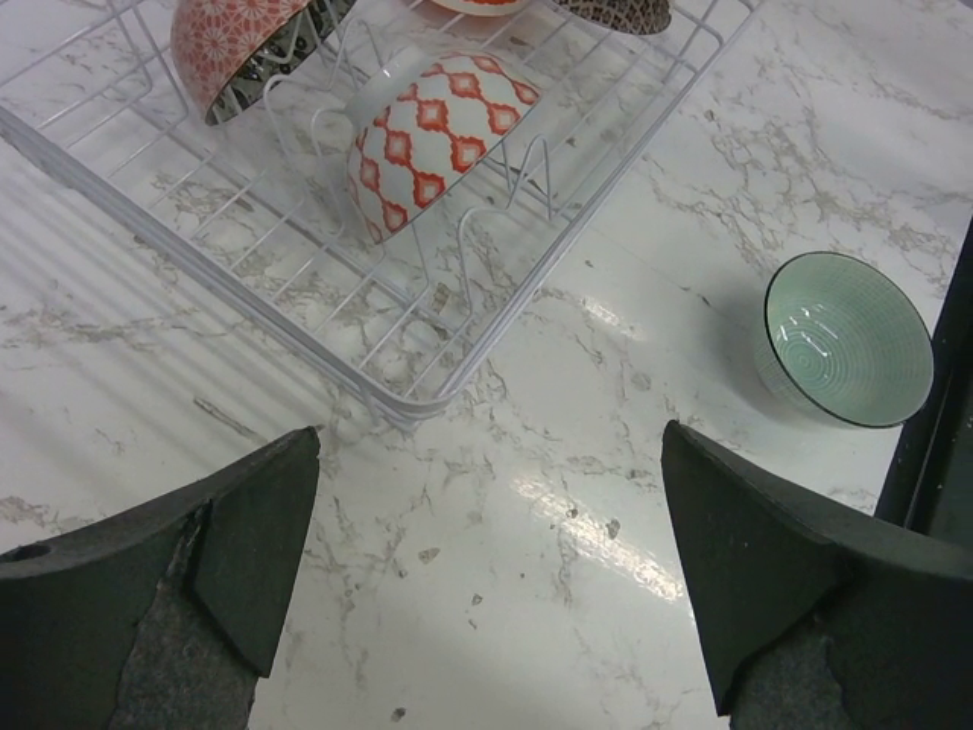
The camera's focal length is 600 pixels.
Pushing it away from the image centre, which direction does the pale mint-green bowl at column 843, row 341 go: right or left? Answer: right
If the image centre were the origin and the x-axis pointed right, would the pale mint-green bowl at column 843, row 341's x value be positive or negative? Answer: positive
